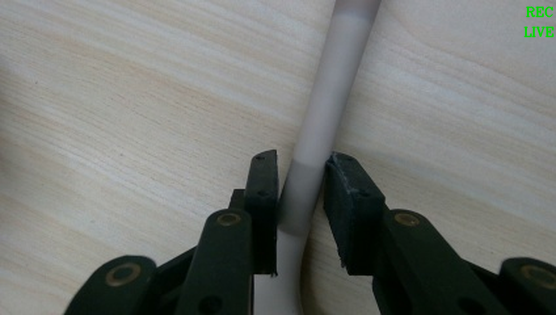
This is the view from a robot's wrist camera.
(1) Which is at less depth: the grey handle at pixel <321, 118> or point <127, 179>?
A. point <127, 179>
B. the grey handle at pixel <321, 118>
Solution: B
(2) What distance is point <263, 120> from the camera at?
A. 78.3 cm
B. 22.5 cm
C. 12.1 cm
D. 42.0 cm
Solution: C
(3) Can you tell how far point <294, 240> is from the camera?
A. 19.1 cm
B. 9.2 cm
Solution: B
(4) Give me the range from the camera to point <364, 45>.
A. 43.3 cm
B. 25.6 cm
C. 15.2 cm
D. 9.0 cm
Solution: D
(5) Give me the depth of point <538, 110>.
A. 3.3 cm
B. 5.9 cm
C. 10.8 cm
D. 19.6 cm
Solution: C
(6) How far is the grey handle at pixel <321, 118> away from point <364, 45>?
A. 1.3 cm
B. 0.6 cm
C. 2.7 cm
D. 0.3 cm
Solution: C
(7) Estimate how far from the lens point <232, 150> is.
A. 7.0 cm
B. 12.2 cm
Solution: B
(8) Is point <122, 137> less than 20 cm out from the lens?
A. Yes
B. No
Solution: A
